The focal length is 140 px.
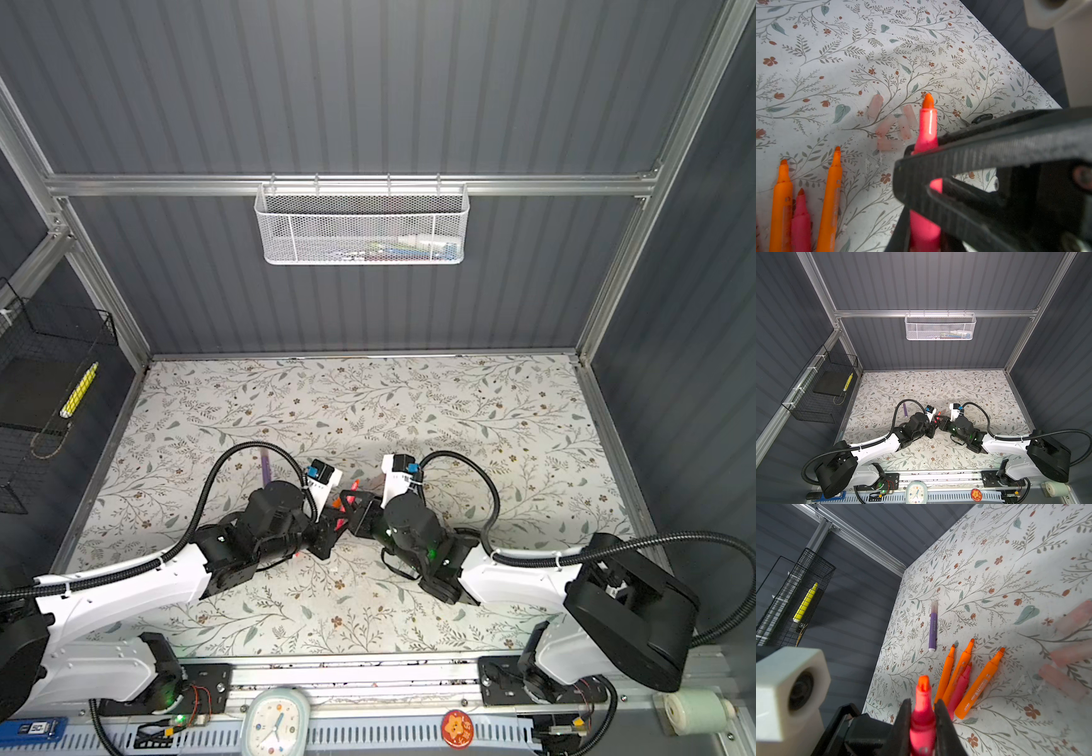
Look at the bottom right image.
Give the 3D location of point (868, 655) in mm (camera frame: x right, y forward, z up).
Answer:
(-249, 636, -107)

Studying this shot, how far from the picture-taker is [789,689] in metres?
0.061

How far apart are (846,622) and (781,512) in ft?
1.418

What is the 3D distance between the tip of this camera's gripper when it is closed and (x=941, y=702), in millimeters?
22

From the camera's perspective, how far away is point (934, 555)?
0.509m

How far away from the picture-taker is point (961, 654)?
26.3 cm

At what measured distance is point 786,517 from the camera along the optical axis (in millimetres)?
520

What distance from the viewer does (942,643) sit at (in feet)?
1.040

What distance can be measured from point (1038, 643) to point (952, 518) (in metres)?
0.490

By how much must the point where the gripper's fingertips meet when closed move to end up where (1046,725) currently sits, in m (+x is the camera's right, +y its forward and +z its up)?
(0.125, 0.050, -0.043)

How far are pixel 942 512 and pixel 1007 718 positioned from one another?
569mm

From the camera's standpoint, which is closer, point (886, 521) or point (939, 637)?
point (939, 637)

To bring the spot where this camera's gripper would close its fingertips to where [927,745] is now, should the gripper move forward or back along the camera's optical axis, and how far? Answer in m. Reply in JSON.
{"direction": "back", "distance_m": 0.036}

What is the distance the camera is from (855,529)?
0.629m

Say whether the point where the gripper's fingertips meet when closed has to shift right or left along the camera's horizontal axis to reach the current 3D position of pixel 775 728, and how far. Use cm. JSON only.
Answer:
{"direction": "left", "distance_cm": 6.2}

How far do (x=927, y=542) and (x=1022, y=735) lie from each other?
2.106 feet

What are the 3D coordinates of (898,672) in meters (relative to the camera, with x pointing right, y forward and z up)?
(-0.078, 0.434, -0.120)

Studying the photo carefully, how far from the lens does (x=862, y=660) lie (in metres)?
0.618

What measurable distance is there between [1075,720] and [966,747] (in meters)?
0.132

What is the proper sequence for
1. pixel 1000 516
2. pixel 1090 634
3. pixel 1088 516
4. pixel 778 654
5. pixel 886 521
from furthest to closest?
pixel 886 521 → pixel 1000 516 → pixel 1088 516 → pixel 1090 634 → pixel 778 654

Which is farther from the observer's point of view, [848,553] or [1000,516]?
[848,553]

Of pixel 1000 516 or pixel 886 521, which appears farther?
pixel 886 521

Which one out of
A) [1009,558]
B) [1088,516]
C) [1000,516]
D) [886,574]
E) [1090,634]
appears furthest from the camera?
[886,574]

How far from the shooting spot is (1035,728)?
0.151 meters

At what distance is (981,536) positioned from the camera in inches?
12.96

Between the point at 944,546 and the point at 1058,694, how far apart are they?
45.5 centimetres

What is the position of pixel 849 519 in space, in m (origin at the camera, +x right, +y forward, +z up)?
(-0.316, 0.592, 0.437)
